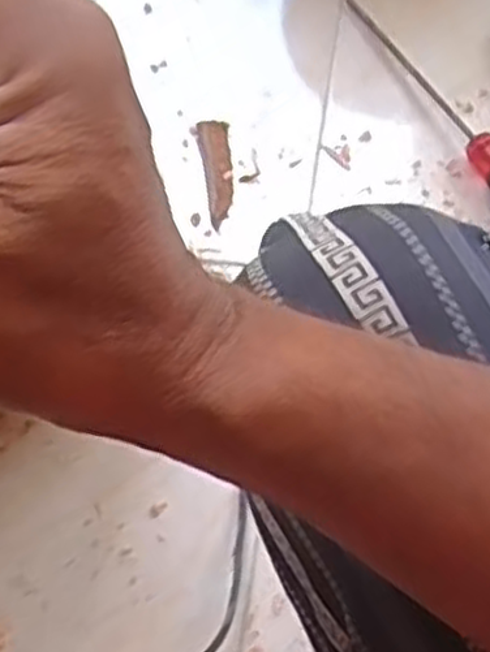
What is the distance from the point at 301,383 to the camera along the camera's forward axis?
0.23 m

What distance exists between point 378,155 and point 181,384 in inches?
26.29

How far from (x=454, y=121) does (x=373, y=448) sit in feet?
2.19

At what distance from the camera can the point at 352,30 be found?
0.89 meters

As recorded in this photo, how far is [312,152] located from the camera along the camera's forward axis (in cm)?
85.5

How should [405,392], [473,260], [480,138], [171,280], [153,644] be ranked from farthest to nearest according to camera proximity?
[480,138] → [153,644] → [473,260] → [405,392] → [171,280]

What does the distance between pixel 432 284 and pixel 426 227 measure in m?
0.03

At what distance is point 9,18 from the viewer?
0.604 ft

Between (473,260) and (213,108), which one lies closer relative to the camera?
(473,260)

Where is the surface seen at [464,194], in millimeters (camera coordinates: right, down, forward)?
(199, -120, 826)

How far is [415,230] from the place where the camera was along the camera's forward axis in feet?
1.12

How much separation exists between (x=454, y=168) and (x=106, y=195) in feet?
2.26

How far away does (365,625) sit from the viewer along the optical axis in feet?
1.12

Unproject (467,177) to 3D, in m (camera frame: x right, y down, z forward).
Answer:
(0.202, -0.135, 0.827)

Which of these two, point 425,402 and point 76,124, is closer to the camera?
point 76,124

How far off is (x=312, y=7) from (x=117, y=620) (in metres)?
0.59

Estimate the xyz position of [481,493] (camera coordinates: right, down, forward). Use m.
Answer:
(0.062, 0.044, 0.237)

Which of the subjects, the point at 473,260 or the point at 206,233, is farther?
the point at 206,233

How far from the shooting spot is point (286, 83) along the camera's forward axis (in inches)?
34.52

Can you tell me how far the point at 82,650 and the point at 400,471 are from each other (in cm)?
59.4

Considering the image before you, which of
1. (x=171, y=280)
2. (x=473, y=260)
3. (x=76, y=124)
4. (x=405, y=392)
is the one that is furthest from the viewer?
(x=473, y=260)

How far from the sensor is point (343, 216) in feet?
1.19

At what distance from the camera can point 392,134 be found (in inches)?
33.46
